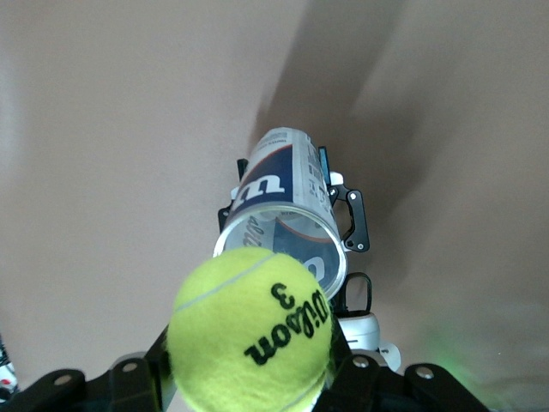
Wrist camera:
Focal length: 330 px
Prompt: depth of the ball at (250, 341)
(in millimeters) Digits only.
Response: 110

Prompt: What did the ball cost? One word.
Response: Unknown

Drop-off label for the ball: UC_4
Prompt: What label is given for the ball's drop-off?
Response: The ball's drop-off label is UC_4.

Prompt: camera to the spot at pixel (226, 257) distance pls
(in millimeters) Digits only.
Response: 137

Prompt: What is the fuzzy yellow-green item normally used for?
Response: It is normally used for playing tennis.

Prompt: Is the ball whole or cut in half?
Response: The ball looks whole.

